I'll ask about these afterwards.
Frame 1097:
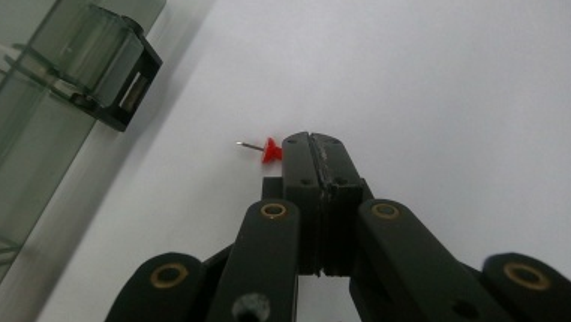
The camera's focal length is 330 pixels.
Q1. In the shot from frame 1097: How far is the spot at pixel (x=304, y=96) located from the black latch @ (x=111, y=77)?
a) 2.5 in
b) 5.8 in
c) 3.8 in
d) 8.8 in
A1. a) 2.5 in

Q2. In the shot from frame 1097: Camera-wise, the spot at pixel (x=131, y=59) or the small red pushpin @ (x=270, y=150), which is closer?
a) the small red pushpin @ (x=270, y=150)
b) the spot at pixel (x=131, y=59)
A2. b) the spot at pixel (x=131, y=59)

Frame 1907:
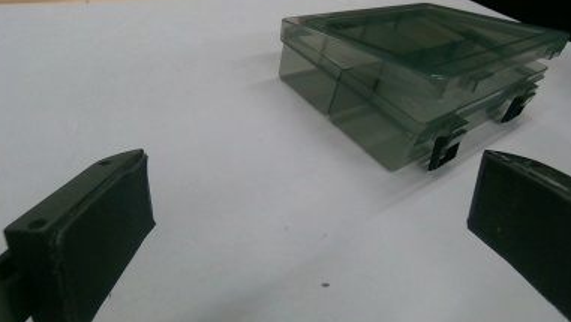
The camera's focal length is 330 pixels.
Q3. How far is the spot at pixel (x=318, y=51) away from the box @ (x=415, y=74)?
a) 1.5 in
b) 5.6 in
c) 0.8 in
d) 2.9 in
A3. d) 2.9 in

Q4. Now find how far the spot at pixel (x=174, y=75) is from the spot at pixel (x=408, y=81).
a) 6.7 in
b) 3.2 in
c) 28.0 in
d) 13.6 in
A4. a) 6.7 in

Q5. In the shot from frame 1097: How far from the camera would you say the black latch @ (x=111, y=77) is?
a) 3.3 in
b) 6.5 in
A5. a) 3.3 in

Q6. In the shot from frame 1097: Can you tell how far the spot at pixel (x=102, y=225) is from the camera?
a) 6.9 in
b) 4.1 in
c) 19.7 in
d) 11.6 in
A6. b) 4.1 in

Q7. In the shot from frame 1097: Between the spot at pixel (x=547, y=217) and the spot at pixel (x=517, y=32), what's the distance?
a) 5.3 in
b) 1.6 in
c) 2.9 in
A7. c) 2.9 in

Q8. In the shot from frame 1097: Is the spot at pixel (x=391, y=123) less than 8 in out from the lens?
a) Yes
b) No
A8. a) Yes

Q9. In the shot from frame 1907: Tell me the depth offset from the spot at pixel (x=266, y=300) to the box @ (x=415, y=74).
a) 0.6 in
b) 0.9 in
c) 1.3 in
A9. c) 1.3 in

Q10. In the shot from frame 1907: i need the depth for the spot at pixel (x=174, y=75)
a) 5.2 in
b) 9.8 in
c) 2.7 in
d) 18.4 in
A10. b) 9.8 in

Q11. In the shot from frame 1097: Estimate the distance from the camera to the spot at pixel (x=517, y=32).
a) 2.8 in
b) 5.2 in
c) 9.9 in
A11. b) 5.2 in

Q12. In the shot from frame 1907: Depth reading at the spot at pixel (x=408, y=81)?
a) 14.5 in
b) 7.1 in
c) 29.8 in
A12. b) 7.1 in

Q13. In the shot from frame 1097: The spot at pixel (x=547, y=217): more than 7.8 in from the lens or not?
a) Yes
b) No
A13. b) No

